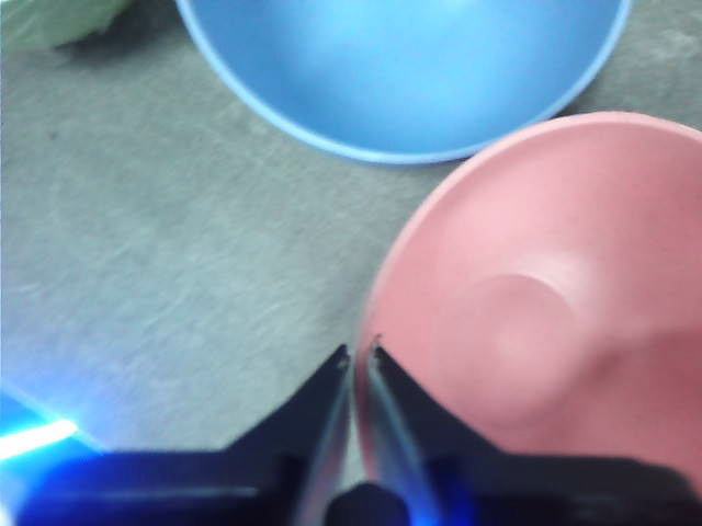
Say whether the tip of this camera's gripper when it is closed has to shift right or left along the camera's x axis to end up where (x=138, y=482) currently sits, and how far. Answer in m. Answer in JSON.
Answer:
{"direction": "left", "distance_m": 0.024}

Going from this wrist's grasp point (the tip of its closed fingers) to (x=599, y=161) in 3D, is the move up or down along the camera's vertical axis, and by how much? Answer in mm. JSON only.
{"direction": "up", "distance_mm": 54}

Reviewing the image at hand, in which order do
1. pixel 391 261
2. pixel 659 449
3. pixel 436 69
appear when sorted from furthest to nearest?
pixel 436 69, pixel 659 449, pixel 391 261

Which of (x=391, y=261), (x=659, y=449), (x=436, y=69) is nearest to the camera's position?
(x=391, y=261)

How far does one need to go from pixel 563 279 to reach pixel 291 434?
0.120 meters

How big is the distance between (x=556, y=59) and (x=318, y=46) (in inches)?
3.84

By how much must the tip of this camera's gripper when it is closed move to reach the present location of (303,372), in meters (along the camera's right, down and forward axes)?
(-0.025, 0.024, 0.088)

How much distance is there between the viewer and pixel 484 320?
0.558 feet

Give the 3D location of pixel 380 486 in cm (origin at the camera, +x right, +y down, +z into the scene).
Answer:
(0.4, 4.2, 9.4)

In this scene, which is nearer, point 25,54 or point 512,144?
point 512,144

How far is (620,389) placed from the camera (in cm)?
16.2

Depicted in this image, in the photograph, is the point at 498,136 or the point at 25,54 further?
the point at 25,54

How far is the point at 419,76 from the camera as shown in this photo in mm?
215

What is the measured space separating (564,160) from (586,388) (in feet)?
0.258

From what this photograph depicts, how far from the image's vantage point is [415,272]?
146mm

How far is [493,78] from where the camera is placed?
201 millimetres

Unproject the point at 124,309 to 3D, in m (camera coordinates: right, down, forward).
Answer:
(-0.104, 0.021, 0.220)

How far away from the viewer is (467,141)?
165 mm

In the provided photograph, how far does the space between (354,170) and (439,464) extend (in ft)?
0.580

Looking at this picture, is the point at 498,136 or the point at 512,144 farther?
the point at 498,136

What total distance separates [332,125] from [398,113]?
0.040m

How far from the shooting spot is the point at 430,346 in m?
0.163

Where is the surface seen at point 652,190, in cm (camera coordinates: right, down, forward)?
(8.3, -2.0, 14.2)

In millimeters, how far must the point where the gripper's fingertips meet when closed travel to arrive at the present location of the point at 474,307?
54

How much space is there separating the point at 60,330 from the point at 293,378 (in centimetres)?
10.4

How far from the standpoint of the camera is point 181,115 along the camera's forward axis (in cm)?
22.5

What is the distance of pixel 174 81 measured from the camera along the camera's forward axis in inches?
8.90
